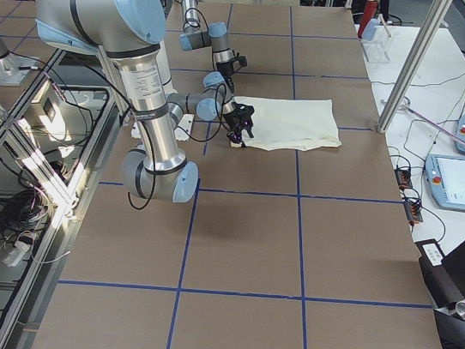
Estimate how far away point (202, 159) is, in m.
1.35
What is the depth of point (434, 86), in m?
1.81
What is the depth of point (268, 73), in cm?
170.8
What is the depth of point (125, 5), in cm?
58.1
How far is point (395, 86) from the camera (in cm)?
125.3
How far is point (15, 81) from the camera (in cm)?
167.6
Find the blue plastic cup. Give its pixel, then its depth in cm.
(369, 29), 194.7 cm
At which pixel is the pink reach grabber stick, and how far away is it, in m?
(406, 106), 1.685 m
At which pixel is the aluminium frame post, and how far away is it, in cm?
(434, 16), 102.1 cm
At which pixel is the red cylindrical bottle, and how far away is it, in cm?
(369, 13), 198.1 cm
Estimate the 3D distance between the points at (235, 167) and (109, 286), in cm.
65.0
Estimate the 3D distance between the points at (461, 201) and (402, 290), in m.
0.57
